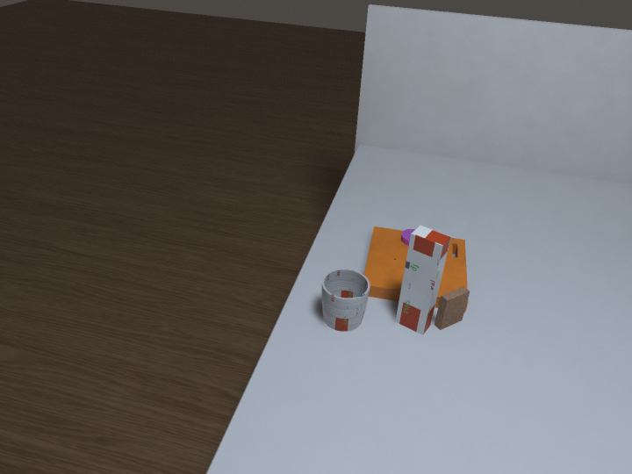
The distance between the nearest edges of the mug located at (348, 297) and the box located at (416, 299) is 52mm.
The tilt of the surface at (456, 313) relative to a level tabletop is 90°.
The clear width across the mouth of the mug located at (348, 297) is 74mm.
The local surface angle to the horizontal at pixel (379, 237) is 0°.
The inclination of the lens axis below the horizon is 34°.
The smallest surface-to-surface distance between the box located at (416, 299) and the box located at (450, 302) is 6mm.
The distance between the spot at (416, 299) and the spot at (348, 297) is 128mm.
